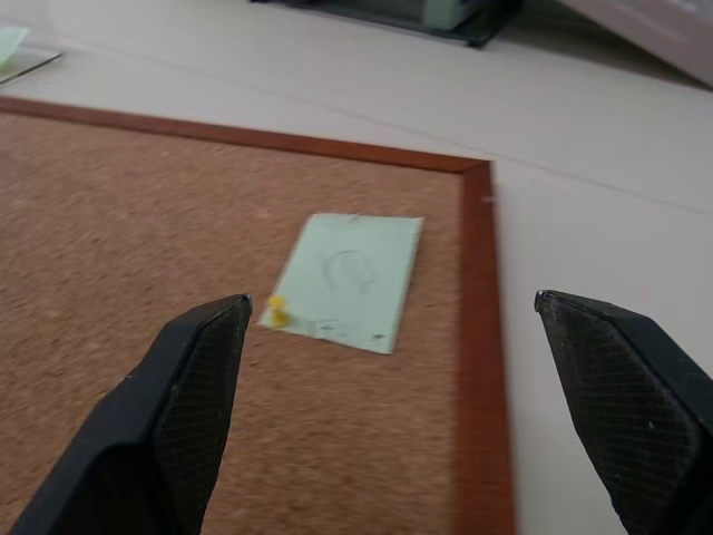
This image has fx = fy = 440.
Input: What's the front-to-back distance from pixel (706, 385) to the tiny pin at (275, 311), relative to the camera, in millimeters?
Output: 105 mm
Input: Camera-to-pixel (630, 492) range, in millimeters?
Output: 69 mm
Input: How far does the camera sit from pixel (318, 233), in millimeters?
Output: 201 mm
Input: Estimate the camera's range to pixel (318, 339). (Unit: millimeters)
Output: 159 mm
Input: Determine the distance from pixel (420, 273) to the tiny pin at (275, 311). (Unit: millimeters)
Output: 63 mm
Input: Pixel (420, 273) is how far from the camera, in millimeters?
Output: 186 mm
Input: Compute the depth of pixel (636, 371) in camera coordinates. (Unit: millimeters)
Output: 68 mm
